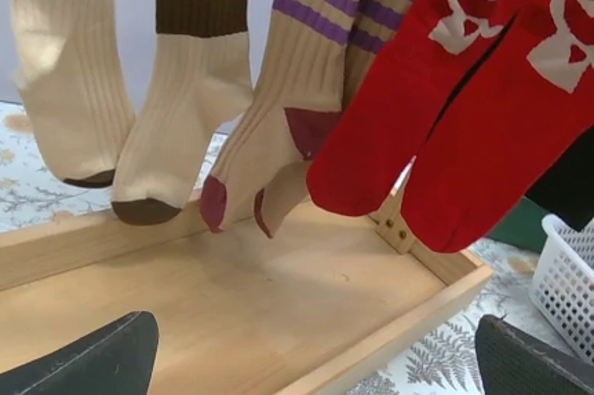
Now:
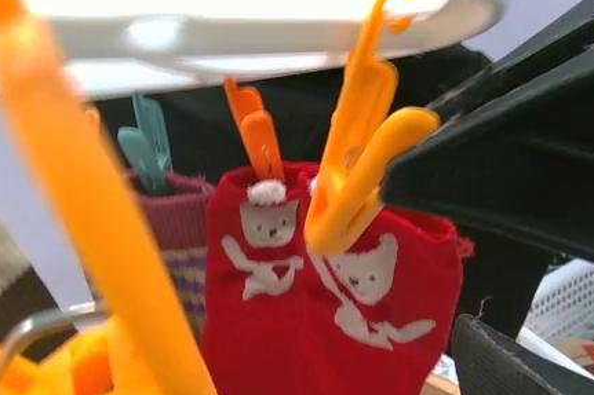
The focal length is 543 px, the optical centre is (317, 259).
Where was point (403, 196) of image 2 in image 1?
moved
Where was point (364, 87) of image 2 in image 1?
out of view
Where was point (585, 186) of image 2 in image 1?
out of view
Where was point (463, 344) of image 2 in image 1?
on the gripper
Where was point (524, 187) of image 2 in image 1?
out of view
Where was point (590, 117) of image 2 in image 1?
out of view
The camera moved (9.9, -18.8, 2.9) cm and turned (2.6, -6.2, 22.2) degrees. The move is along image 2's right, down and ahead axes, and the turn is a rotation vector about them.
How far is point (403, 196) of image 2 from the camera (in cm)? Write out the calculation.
Same point in image 1: it moved, so can't triangulate
Depth by eye ≈ 13.2 cm
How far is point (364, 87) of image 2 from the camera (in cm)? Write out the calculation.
Same point in image 1: out of view, so can't triangulate
Depth by eye ≈ 13.7 cm
